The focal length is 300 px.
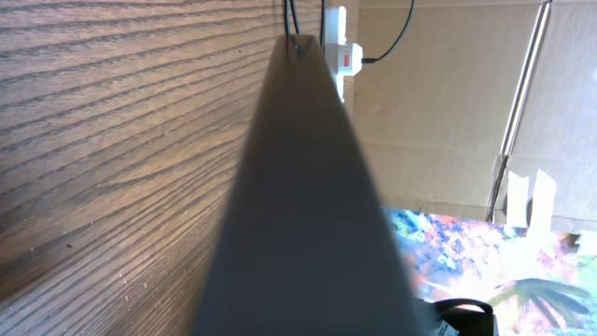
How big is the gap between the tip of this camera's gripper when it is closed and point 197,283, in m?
0.154

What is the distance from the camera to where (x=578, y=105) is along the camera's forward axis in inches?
29.50

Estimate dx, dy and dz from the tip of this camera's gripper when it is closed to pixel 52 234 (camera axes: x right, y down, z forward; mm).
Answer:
(-97, -7, 24)

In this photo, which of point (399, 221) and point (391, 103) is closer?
point (391, 103)

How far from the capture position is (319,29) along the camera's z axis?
46.0 centimetres

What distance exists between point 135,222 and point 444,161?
2.930 feet

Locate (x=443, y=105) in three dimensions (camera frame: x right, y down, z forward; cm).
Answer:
(40.3, -17.8, 84.0)

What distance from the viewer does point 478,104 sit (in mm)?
812

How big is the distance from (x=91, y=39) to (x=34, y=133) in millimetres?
45

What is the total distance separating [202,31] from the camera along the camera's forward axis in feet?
0.637

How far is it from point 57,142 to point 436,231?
1020 mm

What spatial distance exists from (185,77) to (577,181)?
102.5 centimetres

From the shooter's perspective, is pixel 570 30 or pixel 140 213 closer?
pixel 140 213

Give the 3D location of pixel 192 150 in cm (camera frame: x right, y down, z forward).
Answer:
(-7.0, -1.2, 19.9)

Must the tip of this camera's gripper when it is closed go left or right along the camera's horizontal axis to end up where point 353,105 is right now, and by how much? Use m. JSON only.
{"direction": "right", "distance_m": 0.165}

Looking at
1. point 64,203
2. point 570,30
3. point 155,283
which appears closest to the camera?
point 155,283

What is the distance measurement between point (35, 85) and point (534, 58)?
3.160 feet

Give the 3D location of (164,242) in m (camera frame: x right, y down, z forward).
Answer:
(-0.081, 0.044, 0.183)

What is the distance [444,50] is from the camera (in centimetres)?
79.8

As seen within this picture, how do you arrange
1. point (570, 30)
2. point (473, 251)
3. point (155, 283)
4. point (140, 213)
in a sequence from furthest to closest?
point (473, 251), point (570, 30), point (140, 213), point (155, 283)

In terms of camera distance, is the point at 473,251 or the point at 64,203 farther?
the point at 473,251

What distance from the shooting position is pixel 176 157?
0.185 metres

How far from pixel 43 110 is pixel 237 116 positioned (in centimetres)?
14.8

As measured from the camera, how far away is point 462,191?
2.957 ft

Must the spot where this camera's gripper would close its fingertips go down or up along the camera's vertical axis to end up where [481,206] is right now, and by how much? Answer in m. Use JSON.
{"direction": "down", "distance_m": 0.079}

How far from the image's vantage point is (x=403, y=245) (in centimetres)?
100.6

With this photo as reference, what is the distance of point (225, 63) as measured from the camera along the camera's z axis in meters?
0.223
